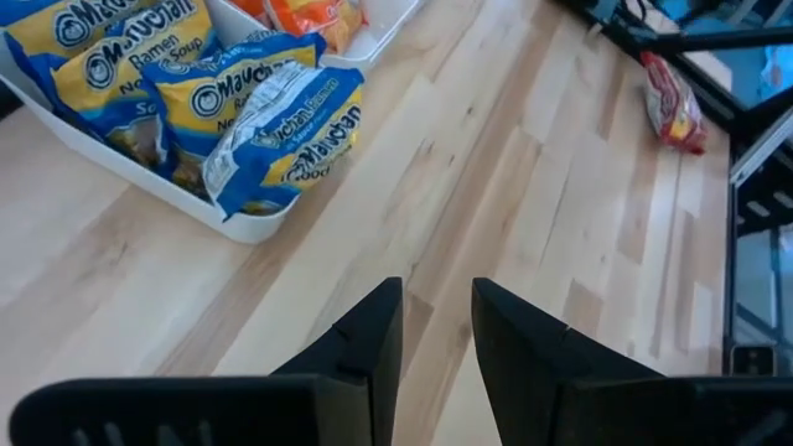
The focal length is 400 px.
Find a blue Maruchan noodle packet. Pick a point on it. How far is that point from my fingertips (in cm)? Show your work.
Where the fingertips would meet: at (437, 297), depth ~ 11.0 cm
Blue Maruchan noodle packet: at (293, 131), depth ~ 25.6 cm
Ahead = object depth - fingertip depth = 25.6 - 11.0 = 14.6 cm
Right of the fingertips ~ -7.8 cm
Down from the fingertips ~ -8.0 cm
Distance = sqrt(ahead**2 + right**2 + down**2) = sqrt(14.6**2 + (-7.8)**2 + (-8.0)**2) = 18.4 cm
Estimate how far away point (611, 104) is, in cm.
59.1
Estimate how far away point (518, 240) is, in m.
0.43
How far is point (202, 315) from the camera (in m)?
0.29
